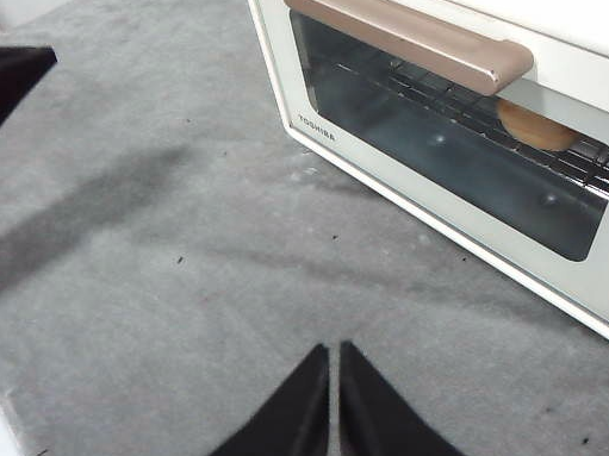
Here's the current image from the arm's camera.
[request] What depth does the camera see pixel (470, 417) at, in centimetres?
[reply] 31.8 centimetres
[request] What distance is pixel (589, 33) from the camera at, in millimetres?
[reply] 200 millimetres
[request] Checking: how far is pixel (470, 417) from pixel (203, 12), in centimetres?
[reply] 57.6 centimetres
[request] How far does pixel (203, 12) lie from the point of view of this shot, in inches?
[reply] 26.9 inches
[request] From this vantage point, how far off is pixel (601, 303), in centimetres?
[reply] 29.4 centimetres
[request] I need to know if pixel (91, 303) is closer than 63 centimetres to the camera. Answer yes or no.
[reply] Yes
